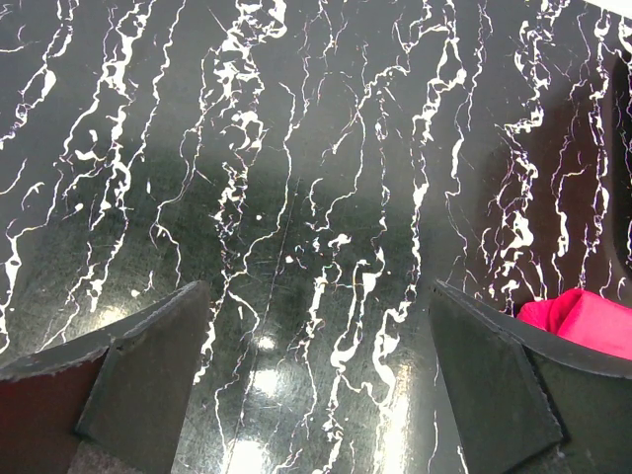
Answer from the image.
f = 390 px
How far is the surface at [102, 355] from me, looking through this camera? (in inches) A rough figure will do. Digits only. 3
How far does the surface at [239, 186] lie from the point of view of this shot? (in inches) A rough figure will do. Digits only. 14
Which is nearer in depth, the surface at [456, 53] or the surface at [101, 375]? surface at [101, 375]
Checking: how far is the surface at [396, 388] from my camera right now? (in inches) A rough figure will do. Digits only. 14
